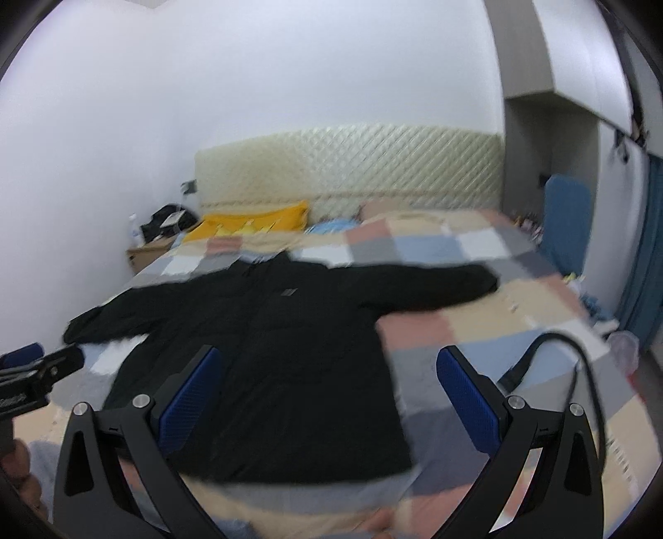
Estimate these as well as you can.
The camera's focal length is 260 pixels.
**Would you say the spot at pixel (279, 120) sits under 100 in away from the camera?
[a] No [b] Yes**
b

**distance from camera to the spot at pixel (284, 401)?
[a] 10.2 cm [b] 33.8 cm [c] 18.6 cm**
b

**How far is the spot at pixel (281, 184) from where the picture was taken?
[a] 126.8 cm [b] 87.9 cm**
a

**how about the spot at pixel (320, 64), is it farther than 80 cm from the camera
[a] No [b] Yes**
b

